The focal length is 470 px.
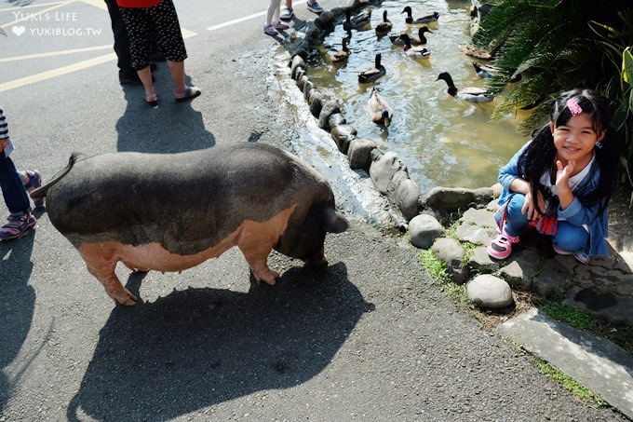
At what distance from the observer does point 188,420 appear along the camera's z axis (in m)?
2.94

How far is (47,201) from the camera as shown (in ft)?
10.8

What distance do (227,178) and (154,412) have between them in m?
1.63

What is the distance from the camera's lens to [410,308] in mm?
3646

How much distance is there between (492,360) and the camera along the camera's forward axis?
3195 mm

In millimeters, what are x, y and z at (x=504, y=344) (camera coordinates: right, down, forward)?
(1315, 933, 3293)

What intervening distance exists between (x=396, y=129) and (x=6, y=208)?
15.2 ft

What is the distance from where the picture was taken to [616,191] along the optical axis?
13.9 feet

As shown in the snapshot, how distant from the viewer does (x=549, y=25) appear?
13.6ft

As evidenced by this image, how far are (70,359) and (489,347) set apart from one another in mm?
2996

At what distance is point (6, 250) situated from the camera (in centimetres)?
445

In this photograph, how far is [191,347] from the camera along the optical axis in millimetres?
3432

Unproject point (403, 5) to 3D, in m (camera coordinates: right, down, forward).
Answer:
(1.96, -4.63, 10.58)

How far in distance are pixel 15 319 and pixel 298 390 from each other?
2.40 meters

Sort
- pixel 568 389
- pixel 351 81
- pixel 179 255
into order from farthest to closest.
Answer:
pixel 351 81
pixel 179 255
pixel 568 389

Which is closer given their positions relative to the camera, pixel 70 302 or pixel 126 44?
pixel 70 302

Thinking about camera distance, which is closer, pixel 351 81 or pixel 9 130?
pixel 9 130

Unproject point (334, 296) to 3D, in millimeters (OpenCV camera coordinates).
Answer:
(146, 689, 3777)

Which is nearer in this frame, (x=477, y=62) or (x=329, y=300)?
(x=329, y=300)

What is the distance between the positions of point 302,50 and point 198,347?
612 cm

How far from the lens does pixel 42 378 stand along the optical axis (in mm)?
3266

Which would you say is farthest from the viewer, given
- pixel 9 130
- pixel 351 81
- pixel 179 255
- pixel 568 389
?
pixel 351 81

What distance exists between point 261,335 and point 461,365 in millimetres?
1427
